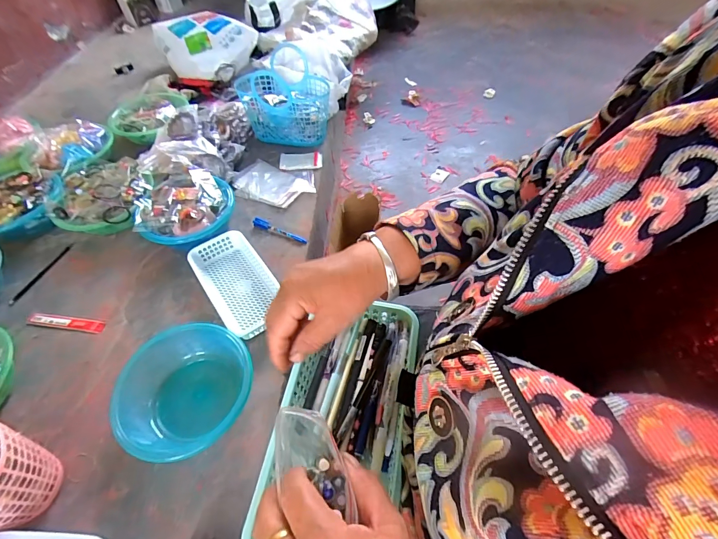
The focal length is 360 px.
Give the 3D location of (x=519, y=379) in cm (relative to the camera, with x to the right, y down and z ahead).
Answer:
(6.5, 4.4, 14.5)

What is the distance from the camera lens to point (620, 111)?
222 mm

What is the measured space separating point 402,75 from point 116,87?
126.4cm

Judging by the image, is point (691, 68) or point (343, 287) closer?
point (691, 68)

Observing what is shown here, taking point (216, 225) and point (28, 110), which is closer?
point (216, 225)

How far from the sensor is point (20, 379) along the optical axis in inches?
27.55

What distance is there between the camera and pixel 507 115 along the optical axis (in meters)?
1.519

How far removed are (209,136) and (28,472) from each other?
2.809ft

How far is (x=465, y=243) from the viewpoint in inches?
12.63

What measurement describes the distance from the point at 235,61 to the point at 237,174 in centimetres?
76.1

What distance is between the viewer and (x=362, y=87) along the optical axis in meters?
1.784

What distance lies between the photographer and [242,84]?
112.3 cm

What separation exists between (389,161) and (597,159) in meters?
1.276

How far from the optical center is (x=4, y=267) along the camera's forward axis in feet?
2.843

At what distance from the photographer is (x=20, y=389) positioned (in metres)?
0.686

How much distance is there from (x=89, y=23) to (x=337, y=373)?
2389 millimetres

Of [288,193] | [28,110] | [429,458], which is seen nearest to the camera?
[429,458]

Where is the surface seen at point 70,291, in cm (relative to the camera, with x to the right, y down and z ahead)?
(-67.0, 5.2, 83.2)

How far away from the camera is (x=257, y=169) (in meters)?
1.050

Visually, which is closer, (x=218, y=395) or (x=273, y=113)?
(x=218, y=395)

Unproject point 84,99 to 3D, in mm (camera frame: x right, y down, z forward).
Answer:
(-1082, -669, 1410)

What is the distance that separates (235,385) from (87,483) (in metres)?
0.279

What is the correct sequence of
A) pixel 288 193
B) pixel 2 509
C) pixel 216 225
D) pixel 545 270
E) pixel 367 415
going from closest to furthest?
pixel 545 270
pixel 367 415
pixel 2 509
pixel 216 225
pixel 288 193
